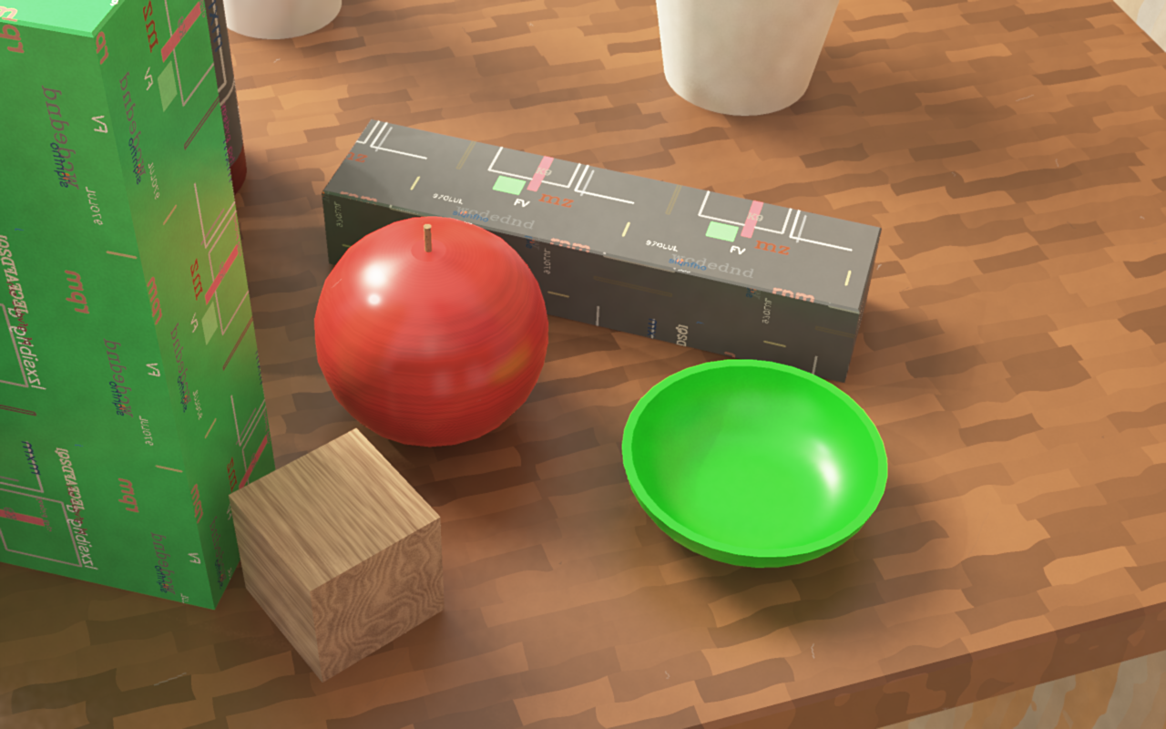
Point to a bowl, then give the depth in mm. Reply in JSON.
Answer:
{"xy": [753, 462], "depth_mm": 563}

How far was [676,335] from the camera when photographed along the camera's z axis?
60.6 cm

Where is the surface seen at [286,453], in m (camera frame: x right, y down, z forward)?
(-0.104, 0.031, 0.564)

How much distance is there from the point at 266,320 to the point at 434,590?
0.155 m

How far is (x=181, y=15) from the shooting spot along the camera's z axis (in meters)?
0.407

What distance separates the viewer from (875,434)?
546mm

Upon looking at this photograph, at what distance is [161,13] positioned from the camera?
395 mm

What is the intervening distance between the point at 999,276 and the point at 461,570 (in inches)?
10.17

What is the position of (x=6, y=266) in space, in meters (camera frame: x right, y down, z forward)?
(-0.152, -0.026, 0.424)

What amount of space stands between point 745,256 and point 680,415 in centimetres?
6.8

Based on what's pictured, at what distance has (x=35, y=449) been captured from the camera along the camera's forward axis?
0.478 m

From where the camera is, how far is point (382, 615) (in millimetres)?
497

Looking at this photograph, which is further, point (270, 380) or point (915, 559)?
point (270, 380)

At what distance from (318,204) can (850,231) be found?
218 mm

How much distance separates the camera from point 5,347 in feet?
1.469

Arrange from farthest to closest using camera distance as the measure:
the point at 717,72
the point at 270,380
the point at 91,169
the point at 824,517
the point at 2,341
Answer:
the point at 717,72 → the point at 270,380 → the point at 824,517 → the point at 2,341 → the point at 91,169

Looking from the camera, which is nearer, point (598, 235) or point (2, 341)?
point (2, 341)

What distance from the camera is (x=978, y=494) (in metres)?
0.561
